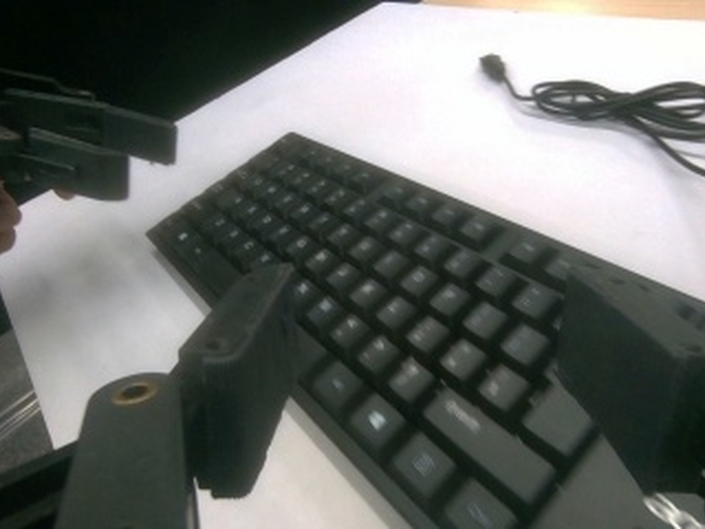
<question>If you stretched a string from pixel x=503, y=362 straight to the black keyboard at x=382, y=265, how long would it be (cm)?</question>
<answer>7.6 cm</answer>
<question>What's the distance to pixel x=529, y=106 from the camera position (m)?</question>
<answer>0.331 m</answer>
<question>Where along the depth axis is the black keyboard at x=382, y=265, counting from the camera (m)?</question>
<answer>0.228 m</answer>
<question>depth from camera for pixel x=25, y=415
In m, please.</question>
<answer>1.168 m</answer>
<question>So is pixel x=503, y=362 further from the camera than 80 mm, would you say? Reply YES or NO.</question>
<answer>YES</answer>
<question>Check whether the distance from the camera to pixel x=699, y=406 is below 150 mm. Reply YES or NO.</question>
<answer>YES</answer>
